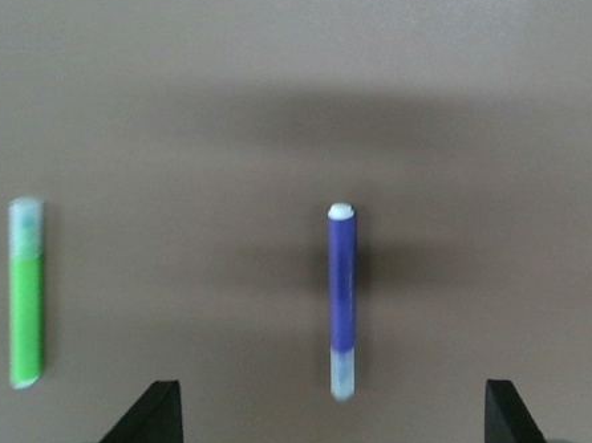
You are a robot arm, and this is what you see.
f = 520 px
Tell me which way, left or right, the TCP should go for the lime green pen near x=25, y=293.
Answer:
Left, that's it.
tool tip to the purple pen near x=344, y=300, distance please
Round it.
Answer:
About 0.15 m from the purple pen near x=344, y=300.
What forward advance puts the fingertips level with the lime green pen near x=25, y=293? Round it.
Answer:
The lime green pen near x=25, y=293 is 0.16 m ahead.
